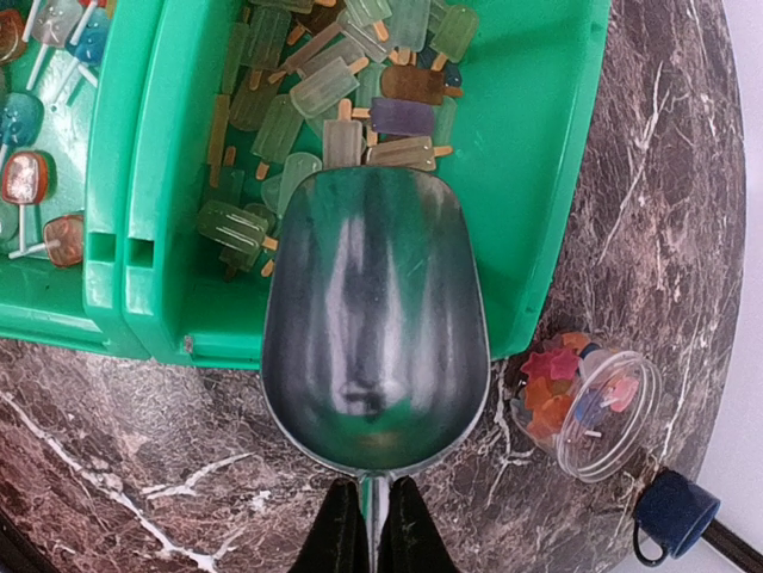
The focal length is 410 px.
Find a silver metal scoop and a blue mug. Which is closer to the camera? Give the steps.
Silver metal scoop: at (377, 355), depth: about 9.6 cm
Blue mug: at (674, 512), depth: about 32.7 cm
Depths: 9.6 < 32.7
Answer: silver metal scoop
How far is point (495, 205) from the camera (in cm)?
13.6
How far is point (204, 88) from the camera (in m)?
0.097
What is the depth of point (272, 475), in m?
0.207
